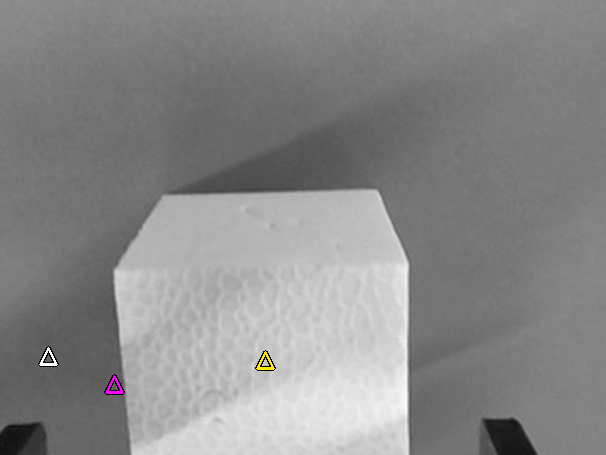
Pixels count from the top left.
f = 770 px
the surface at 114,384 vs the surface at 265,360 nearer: the surface at 265,360
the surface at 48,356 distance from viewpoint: 9 in
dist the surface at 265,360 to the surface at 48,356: 4 in
